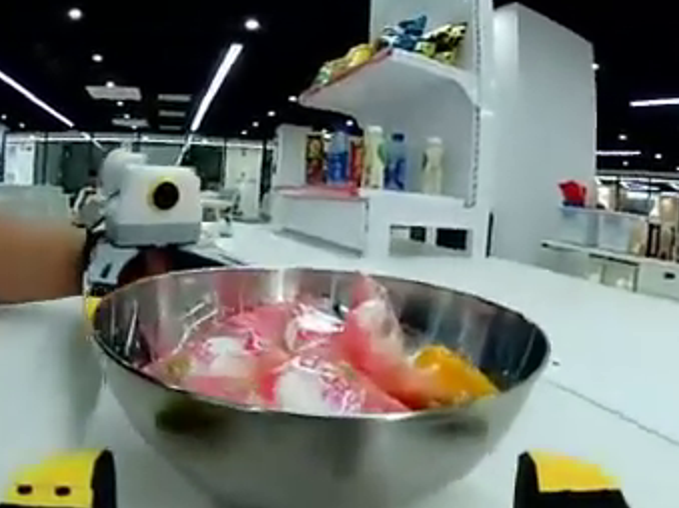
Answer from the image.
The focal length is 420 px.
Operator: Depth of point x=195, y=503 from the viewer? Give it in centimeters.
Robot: About 16.3 centimeters
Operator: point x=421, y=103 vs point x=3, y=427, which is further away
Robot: Point x=421, y=103
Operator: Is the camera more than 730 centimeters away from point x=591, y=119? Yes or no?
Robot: No
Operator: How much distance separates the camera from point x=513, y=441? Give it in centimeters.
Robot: About 23.7 centimeters
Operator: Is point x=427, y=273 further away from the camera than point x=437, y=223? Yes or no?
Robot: No
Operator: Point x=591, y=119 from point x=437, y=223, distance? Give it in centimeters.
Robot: About 289.9 centimeters
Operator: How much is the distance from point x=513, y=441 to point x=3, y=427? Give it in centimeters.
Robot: About 31.9 centimeters
